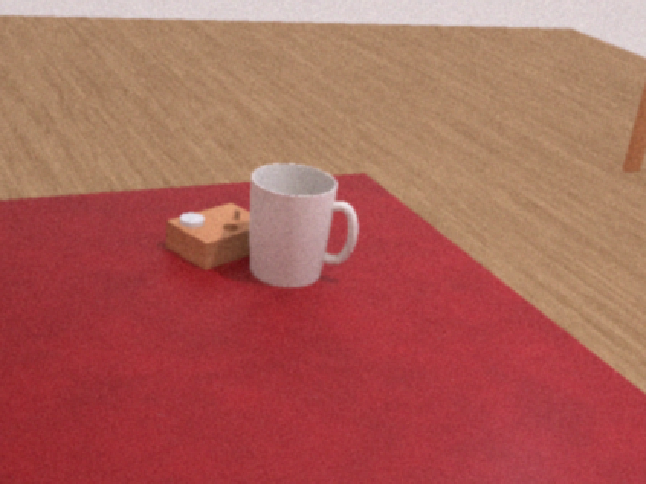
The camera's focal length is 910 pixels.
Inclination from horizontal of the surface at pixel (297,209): 89 degrees
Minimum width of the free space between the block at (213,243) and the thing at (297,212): 1 cm
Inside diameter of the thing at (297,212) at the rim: 8 cm
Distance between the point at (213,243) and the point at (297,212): 11 cm
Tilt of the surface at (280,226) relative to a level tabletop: 87 degrees
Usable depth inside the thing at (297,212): 10 cm
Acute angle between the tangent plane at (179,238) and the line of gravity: 1 degree
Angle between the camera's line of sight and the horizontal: 25 degrees
